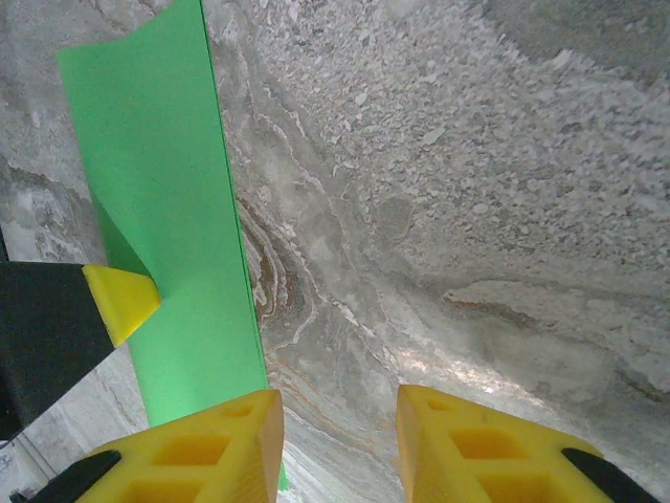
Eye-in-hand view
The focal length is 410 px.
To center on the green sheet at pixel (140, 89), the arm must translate left.
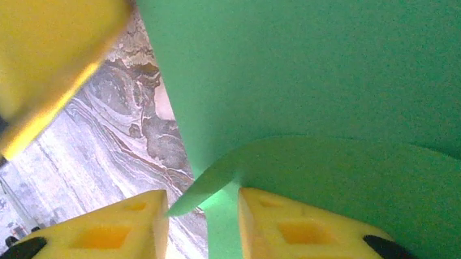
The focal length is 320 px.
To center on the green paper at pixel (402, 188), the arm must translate right.
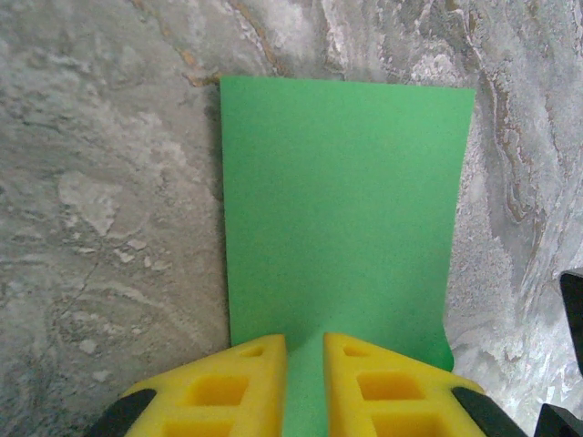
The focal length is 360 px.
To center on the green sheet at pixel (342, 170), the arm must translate right.
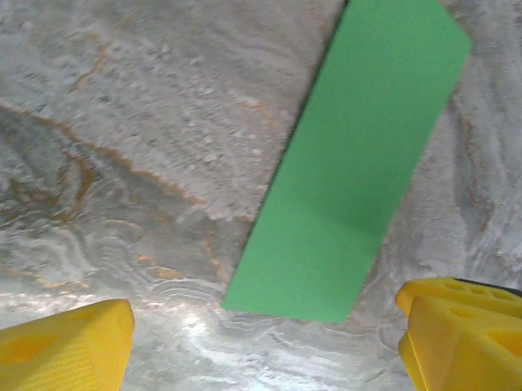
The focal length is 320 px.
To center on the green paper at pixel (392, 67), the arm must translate right.
